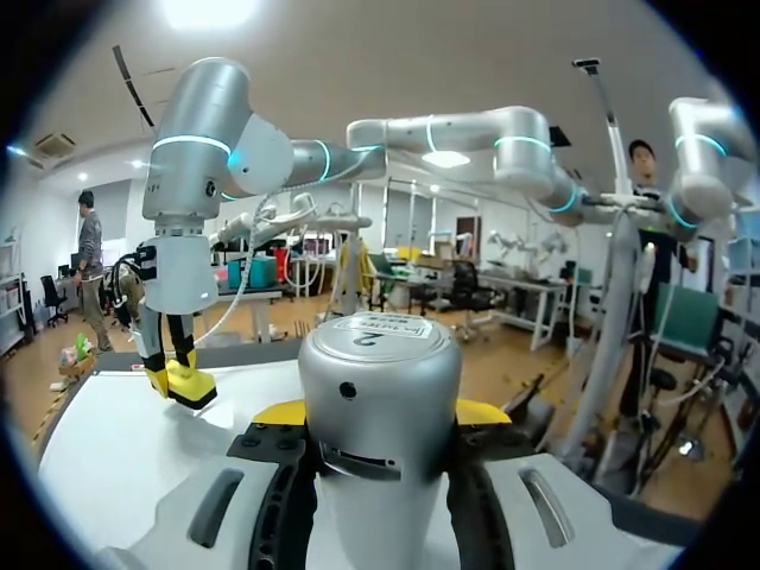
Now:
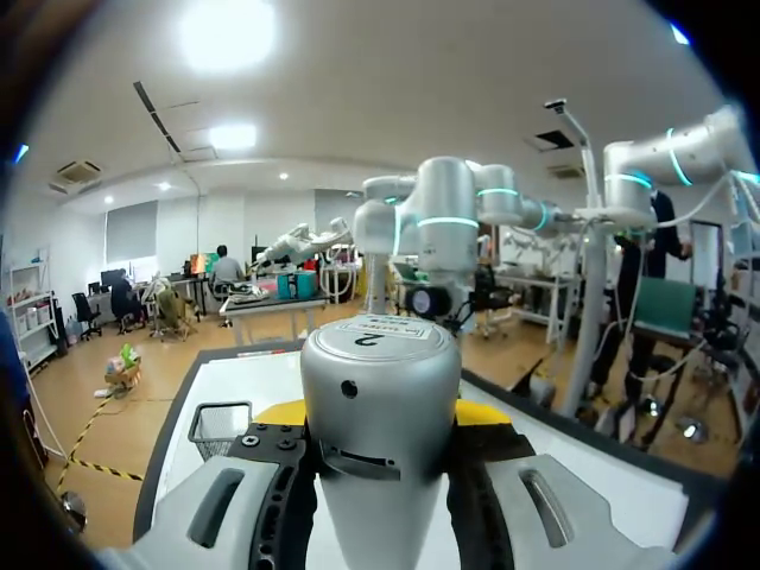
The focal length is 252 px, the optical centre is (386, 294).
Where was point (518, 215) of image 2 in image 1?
[550, 180]
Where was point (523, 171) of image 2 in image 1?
hidden
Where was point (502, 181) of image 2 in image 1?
[532, 128]
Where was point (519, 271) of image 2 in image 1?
[504, 271]
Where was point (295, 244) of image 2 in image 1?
[251, 223]
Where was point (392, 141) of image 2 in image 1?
hidden
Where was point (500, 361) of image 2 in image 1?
[483, 367]
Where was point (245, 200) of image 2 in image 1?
hidden
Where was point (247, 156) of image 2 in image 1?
hidden
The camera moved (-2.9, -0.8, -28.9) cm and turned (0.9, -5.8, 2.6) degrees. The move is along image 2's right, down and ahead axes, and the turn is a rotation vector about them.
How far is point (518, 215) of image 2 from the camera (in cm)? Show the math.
Same point in image 1: (550, 180)
Lens distortion: too large to triangulate
Estimated depth ≈ 65.5 cm
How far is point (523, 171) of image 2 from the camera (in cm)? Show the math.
Same point in image 1: hidden, so can't triangulate
Estimated depth ≈ 368.0 cm
